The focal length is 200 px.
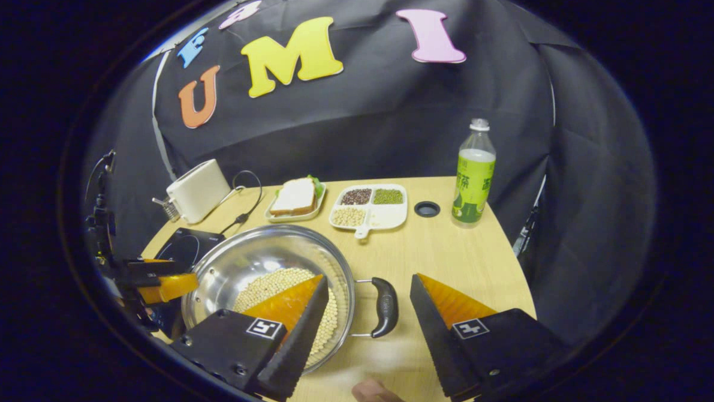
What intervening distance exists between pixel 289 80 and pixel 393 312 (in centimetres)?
71.5

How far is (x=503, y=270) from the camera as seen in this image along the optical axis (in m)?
0.201

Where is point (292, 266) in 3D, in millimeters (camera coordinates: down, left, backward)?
(118, 105, -283)

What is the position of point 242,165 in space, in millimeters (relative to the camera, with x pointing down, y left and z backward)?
(-169, 479, -692)

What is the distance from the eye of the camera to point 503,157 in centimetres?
48.5

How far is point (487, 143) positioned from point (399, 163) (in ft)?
1.324

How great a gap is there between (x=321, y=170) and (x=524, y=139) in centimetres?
72.4

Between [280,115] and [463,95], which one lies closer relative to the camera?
[463,95]

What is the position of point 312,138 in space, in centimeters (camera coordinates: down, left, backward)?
(-23.6, 15.1, -60.9)

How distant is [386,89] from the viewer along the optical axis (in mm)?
479

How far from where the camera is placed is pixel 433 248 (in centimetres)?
28.1

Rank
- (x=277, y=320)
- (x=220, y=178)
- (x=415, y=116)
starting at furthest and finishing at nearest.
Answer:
(x=220, y=178) > (x=415, y=116) > (x=277, y=320)

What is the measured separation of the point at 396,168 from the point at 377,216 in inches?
12.81

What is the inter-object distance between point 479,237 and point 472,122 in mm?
209

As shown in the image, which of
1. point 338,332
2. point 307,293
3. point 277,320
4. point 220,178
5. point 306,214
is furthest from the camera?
point 220,178

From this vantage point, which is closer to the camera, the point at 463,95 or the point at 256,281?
the point at 256,281

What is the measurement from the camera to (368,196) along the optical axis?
1.407 feet

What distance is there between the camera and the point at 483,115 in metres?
0.445

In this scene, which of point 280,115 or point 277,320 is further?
point 280,115

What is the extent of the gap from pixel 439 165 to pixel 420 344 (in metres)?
0.584

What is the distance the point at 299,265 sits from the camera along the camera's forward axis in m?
0.279

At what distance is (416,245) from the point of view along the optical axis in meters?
0.295

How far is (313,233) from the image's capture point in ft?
0.890
